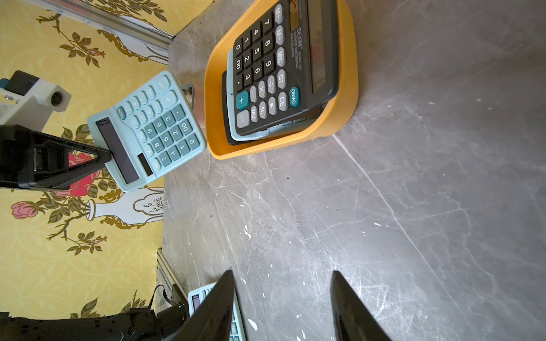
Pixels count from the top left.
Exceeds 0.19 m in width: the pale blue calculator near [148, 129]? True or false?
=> False.
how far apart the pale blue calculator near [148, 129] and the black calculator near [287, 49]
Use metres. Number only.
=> 0.234
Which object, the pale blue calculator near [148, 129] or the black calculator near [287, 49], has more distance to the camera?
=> pale blue calculator
